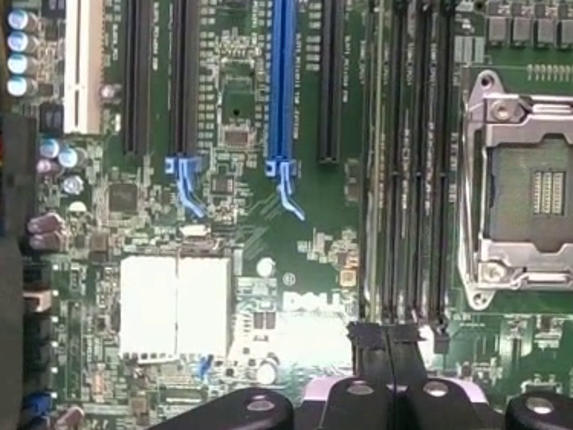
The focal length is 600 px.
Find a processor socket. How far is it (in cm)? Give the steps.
Pixel: (550, 213)
Edges: (550, 289), (553, 97)
Size in pixels = √((553 - 550)² + (289 - 97)²) = 192 px
Actual size ≈ 8.3 cm
Distance from the camera = focal length × actual size / size in pixels = 600 × 8.3 / 192 = 25.9 cm
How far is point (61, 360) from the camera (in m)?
0.259
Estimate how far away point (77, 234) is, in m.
0.257
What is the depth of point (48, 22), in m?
0.252
